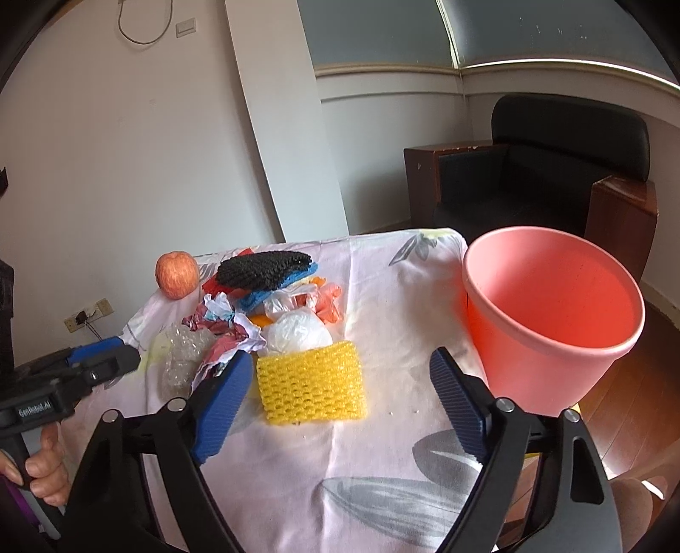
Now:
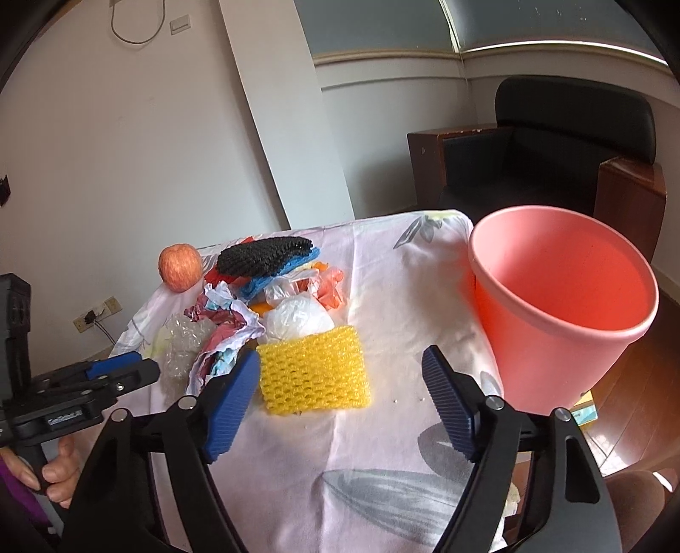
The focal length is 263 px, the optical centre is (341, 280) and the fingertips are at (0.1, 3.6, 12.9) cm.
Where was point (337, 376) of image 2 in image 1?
[335, 388]
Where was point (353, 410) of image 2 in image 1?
[351, 421]
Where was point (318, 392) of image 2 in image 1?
[317, 404]
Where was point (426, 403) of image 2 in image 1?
[420, 415]
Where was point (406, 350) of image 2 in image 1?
[402, 365]
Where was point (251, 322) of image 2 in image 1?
[253, 335]
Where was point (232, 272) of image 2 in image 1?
[233, 284]
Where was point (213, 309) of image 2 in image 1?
[212, 319]
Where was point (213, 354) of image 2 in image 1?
[215, 365]
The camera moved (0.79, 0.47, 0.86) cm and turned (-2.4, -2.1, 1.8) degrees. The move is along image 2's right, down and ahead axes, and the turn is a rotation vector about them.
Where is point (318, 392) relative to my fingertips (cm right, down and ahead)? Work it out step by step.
Same point in image 1: (317, 404)
Lens distortion: small
Without the rotation = (317, 404) rotated by (2.4, 2.1, -1.8) degrees = (331, 391)
Shift in x = 331 - 318 = 13 px
Pixels from centre = 331 - 341 = -10 px
Depth = (focal length × move right - pixels from centre × move ahead) / shift = (263 × 0.79 - (-10) × 0.86) / 13 = (207.77 - (-8.6)) / 13 = 216.37 / 13 = 16.6 cm
Right of the camera ≈ -1.6 cm
Down from the camera ≈ 7.6 cm
From the fingertips = (right, down, depth) - fingertips = (-1.6, 7.6, 16.6) - (0.1, 3.6, 12.9) = (-1.7, 4.0, 3.7) cm
Between the fingers? no
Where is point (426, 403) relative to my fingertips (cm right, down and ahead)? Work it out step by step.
Same point in image 1: (420, 415)
Lens distortion: too large to triangulate
Estimated depth ≈ 15.6 cm
Right of the camera ≈ 5.7 cm
Down from the camera ≈ 8.3 cm
From the fingertips = (right, down, depth) - fingertips = (5.7, 8.3, 15.6) - (0.1, 3.6, 12.9) = (5.6, 4.7, 2.7) cm
Between the fingers? no
